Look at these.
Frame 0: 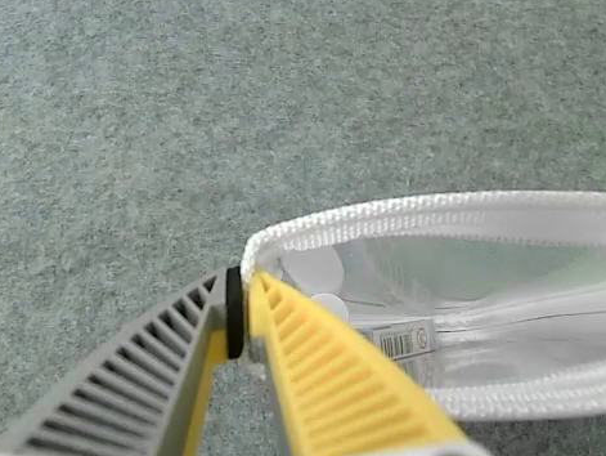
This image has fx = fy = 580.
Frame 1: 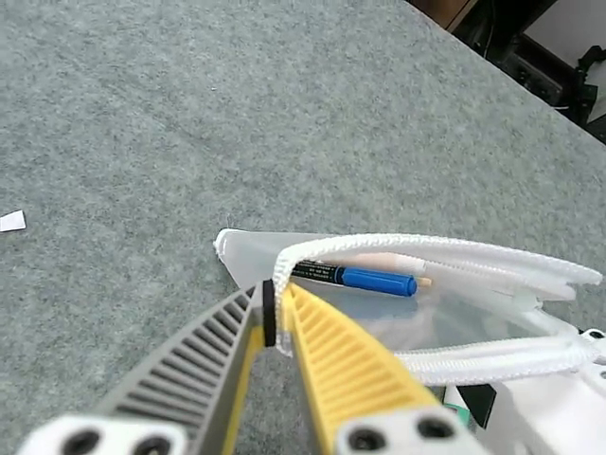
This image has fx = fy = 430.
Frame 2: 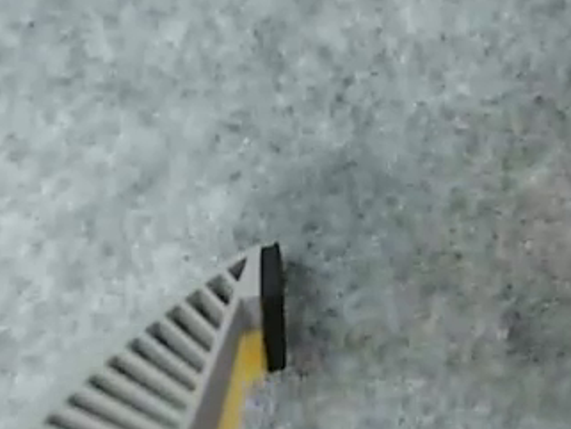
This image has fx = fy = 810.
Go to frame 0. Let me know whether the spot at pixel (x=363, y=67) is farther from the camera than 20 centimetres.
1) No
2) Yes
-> 2
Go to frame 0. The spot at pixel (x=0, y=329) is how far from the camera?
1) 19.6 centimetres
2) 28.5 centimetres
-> 2
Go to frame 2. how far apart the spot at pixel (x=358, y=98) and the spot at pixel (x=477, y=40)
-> 2.0 centimetres
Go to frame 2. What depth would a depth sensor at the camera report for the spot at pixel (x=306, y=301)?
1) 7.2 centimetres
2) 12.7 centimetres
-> 2
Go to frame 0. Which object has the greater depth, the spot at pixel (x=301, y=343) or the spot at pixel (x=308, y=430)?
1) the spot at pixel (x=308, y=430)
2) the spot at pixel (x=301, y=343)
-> 2
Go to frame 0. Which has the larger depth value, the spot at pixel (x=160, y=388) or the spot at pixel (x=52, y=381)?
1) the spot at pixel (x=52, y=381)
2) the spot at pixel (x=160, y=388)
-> 1
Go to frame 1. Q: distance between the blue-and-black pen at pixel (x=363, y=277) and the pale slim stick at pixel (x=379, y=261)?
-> 0.9 centimetres
